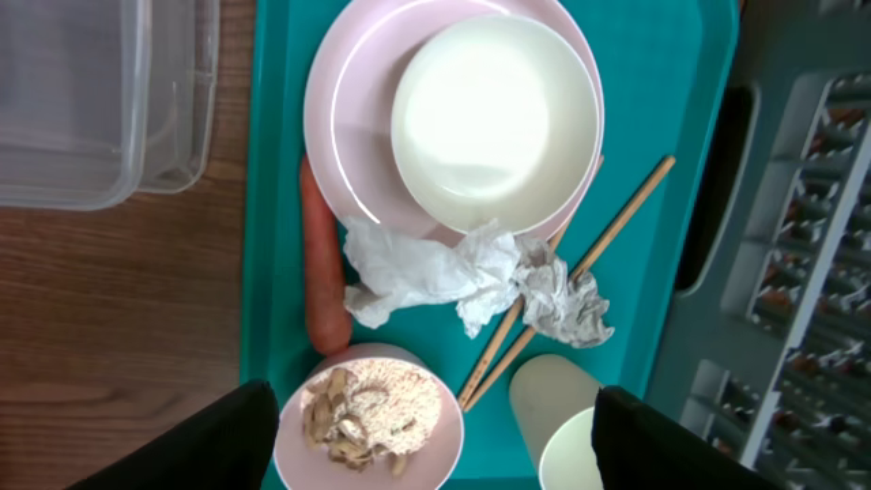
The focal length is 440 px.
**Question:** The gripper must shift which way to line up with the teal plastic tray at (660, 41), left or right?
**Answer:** right

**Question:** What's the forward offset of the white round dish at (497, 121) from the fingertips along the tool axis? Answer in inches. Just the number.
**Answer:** 8.8

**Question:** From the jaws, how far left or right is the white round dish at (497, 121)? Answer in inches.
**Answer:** 1.6 right

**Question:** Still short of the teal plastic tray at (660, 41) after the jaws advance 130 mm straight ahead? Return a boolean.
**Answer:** true

